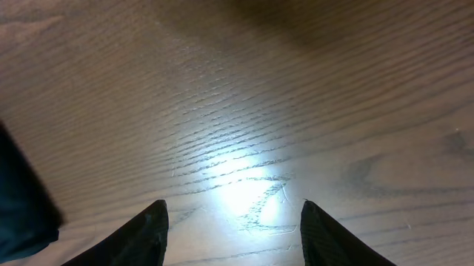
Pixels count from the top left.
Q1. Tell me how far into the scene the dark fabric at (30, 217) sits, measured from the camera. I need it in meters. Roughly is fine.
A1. around 0.22 m

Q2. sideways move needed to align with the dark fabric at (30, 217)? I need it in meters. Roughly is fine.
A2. 0.19 m to the left

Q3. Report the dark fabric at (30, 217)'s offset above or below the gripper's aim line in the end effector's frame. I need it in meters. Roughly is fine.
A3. 0.09 m down

